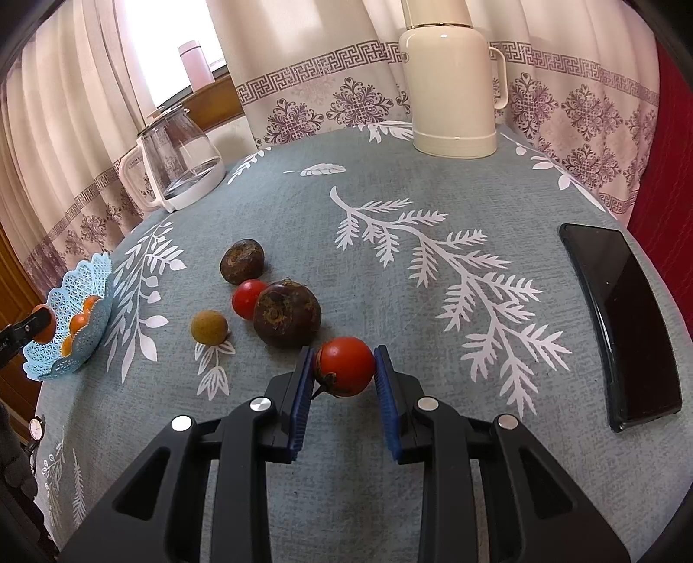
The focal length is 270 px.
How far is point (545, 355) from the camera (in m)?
0.113
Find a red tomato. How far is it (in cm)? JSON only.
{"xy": [244, 299], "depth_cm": 17.5}
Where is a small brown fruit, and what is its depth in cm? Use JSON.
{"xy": [244, 260], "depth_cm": 20.8}
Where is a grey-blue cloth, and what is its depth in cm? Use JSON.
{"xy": [441, 260], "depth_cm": 17.9}
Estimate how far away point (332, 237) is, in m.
0.228
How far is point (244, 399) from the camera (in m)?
0.142
